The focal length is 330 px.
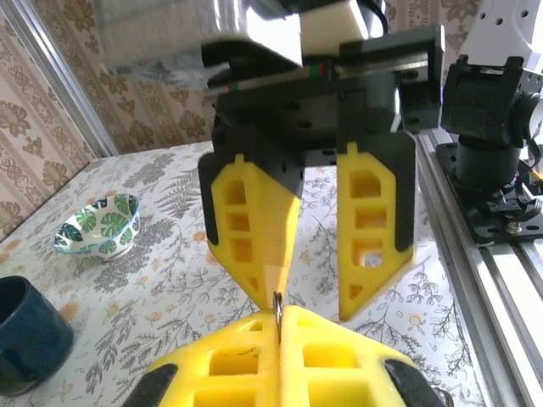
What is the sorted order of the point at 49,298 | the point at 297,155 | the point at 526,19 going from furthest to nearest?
the point at 49,298 → the point at 526,19 → the point at 297,155

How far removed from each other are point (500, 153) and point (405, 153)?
313mm

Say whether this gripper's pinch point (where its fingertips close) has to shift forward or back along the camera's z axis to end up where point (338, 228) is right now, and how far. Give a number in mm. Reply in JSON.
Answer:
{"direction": "forward", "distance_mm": 23}

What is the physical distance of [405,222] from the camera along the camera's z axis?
0.107 meters

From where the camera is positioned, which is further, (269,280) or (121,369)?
(121,369)

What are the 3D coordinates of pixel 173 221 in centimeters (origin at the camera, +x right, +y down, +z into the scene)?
(-15.5, 2.7, 50.8)

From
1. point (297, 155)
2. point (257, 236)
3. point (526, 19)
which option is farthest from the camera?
point (526, 19)

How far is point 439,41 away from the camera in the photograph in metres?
0.108

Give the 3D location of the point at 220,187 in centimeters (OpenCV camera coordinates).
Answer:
(-2.2, -0.7, 13.3)

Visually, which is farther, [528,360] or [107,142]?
[107,142]

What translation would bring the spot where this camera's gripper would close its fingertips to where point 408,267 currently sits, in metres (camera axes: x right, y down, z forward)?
(0.043, -0.013, 0.017)

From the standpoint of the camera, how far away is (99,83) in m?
0.745

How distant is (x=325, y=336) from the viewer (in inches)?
2.85

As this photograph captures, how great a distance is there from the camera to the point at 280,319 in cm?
8.1

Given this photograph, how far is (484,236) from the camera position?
0.335m

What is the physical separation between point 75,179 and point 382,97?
79.3 cm

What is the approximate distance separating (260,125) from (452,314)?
25.5 centimetres

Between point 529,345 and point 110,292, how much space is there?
0.436 meters

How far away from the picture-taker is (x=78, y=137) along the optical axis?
78.7 centimetres

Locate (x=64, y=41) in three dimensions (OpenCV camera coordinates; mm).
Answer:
(-448, -347, 696)

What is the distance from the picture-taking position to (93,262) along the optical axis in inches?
18.59

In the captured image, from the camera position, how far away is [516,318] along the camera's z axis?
273 millimetres

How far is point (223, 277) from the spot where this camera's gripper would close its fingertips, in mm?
306

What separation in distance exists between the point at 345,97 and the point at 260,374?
0.091 metres

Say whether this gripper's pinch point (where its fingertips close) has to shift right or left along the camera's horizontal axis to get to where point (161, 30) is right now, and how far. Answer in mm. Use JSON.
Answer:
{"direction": "left", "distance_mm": 26}

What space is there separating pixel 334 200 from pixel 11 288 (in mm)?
388

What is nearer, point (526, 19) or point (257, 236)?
point (257, 236)
